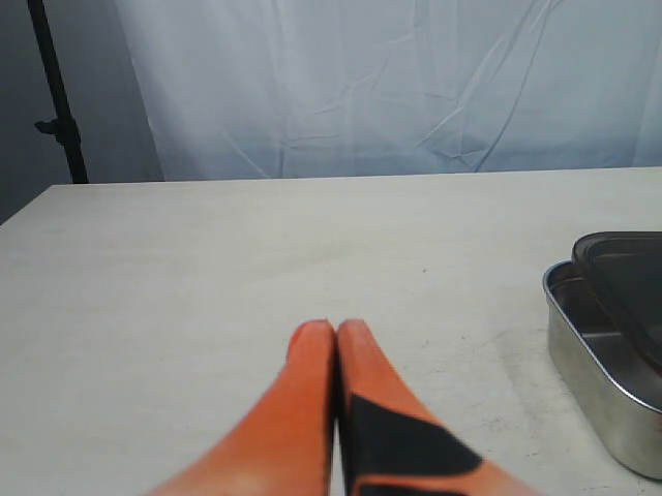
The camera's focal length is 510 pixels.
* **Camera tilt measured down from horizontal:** 31°
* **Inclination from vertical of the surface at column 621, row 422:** 10°
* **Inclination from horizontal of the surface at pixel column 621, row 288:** 4°
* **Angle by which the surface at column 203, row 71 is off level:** 89°
